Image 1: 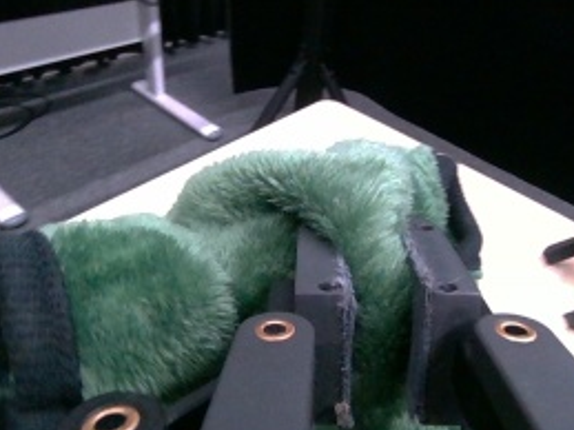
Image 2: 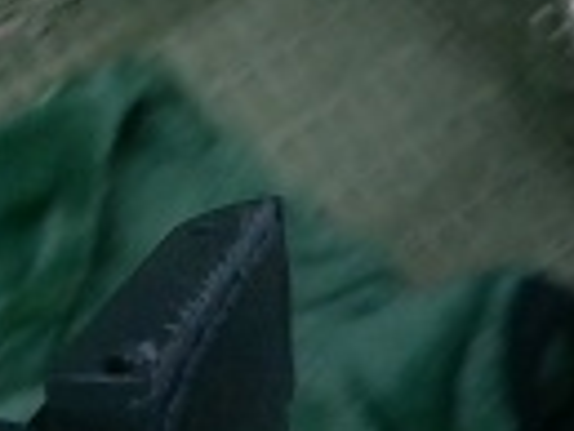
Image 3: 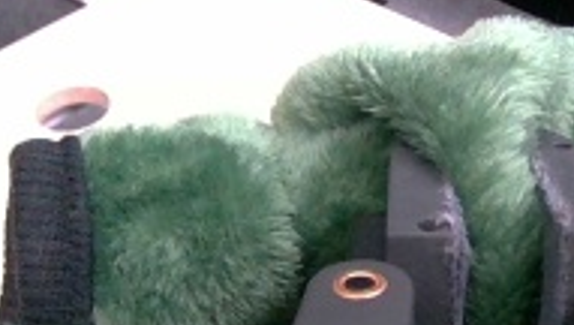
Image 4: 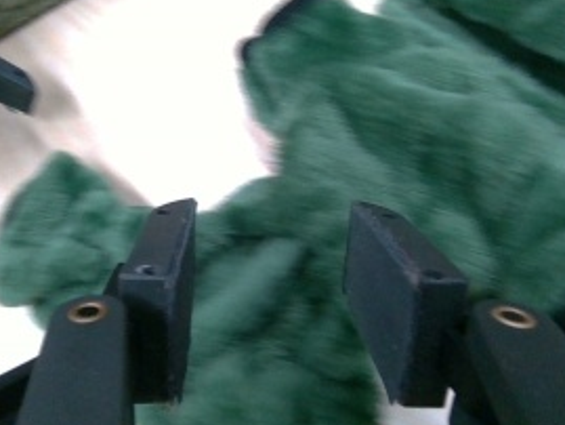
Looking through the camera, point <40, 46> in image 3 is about 0.5 metres away.
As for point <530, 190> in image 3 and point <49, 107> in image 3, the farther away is point <49, 107> in image 3.
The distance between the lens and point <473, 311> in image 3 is 0.1 metres.
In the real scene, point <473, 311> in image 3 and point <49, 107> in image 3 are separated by 0.4 metres, point to point.
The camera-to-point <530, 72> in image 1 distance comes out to 1.2 metres.
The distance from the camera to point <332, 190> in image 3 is 0.1 metres.
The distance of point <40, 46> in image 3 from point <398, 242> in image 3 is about 0.5 metres.
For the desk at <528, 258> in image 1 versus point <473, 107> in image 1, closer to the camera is the desk at <528, 258> in image 1.
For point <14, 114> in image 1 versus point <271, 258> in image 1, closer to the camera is point <271, 258> in image 1.
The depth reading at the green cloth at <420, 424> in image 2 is 0.2 metres.
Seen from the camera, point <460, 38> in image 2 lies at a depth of 0.3 metres.
